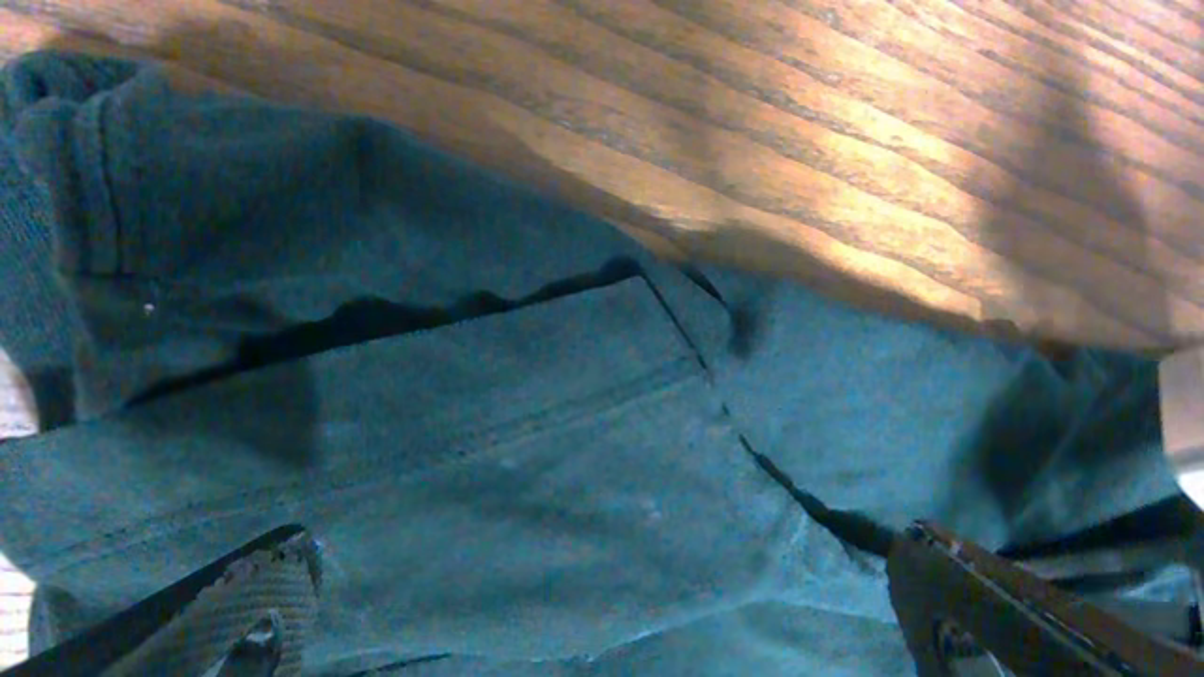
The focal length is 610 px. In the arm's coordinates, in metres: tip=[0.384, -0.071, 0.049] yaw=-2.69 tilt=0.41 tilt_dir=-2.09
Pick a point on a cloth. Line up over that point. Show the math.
Cloth: at (578, 433)
Going straight down, the gripper lands at: (540, 454)
Gap right in the picture ≈ 0.009 m
Gap up in the picture ≈ 0.005 m
Picture right, in the arm's axes = (cos(yaw), sin(yaw)) = (cos(-2.69), sin(-2.69)) = (-0.900, -0.436)
Picture up, in the arm's axes = (-sin(yaw), cos(yaw)) = (0.436, -0.900)
Move = gap right · picture right + gap up · picture up = 0.009 · (-0.900, -0.436) + 0.005 · (0.436, -0.900) = (-0.006, -0.008) m
Target = tip + move = (0.384, -0.071) + (-0.006, -0.008) = (0.378, -0.079) m
Length of the move = √((-0.006)² + (-0.008)²) = 0.010 m
Already lined up (within 0.02 m)? 0.010 < 0.02, so yes
